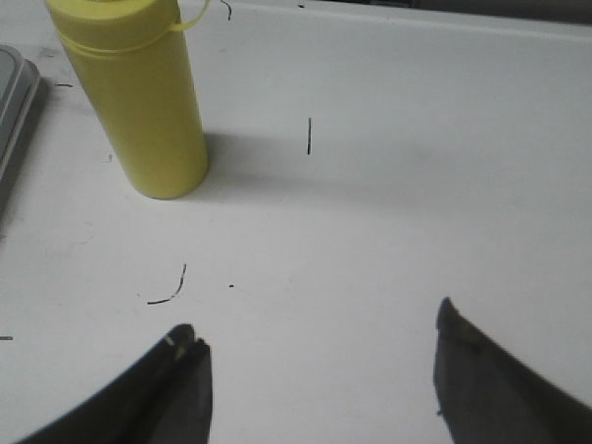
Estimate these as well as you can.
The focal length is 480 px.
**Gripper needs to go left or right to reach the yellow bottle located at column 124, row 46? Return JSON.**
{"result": "left"}

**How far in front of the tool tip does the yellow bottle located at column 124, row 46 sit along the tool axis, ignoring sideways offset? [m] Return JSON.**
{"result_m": 0.154}

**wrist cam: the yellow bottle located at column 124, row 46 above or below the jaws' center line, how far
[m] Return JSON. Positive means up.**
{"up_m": 0.069}

